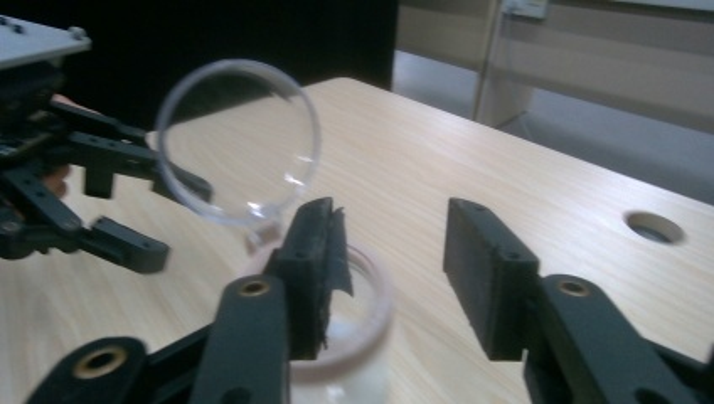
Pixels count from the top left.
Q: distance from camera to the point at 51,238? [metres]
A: 0.187 metres
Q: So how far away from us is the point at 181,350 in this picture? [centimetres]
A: 6.2 centimetres
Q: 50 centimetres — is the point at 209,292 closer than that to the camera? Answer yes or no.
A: yes
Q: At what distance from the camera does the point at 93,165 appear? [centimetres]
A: 23.7 centimetres
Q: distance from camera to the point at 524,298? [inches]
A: 2.8 inches
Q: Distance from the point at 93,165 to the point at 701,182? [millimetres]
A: 2017 millimetres
